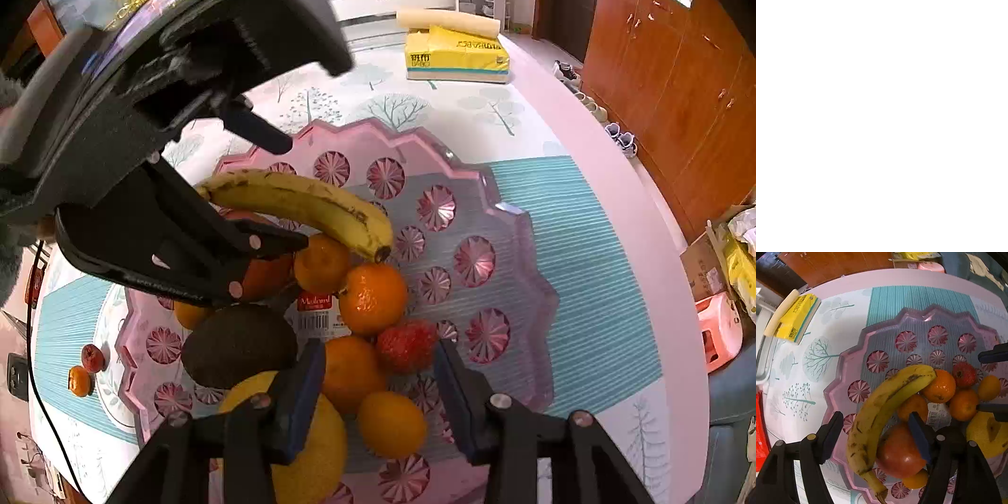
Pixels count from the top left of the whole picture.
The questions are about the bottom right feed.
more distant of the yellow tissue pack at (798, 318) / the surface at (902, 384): the yellow tissue pack at (798, 318)
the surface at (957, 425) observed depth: 6 in
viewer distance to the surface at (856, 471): 3 in
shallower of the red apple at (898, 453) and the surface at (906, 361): the red apple at (898, 453)
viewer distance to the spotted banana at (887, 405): 5 in
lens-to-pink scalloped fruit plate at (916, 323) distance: 5 in
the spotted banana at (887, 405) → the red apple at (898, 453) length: 2 in
